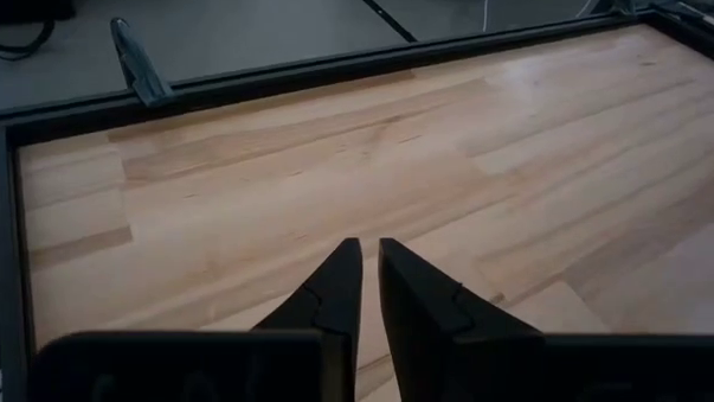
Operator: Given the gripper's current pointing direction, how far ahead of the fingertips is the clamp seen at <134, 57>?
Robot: 22.8 centimeters
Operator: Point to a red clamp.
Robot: no red clamp in this image
